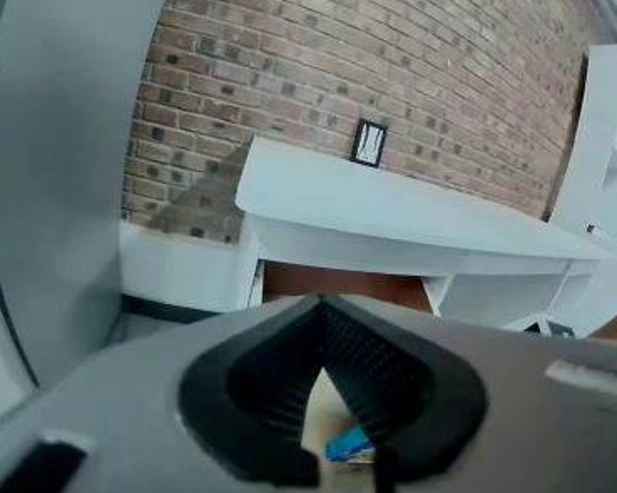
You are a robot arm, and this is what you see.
foreground pick, point (462, 258) vs point (126, 246): point (462, 258)
est. distance point (126, 246) to point (91, 162): 17.0 inches
point (293, 281) or point (168, 139) farther away: point (168, 139)
range point (228, 30) to point (462, 258): 32.1 inches
distance between point (211, 81) and point (293, 281): 24.3 inches
